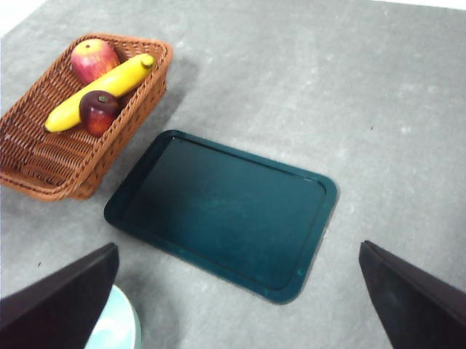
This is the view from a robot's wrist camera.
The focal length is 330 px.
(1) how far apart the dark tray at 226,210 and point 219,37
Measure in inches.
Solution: 14.0 inches
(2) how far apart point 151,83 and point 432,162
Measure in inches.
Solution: 15.0 inches
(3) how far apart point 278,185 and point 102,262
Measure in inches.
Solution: 12.5 inches
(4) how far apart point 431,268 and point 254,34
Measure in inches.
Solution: 18.1 inches
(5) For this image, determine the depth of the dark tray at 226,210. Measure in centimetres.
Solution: 40.4 centimetres
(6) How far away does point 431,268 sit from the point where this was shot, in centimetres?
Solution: 33.6 centimetres
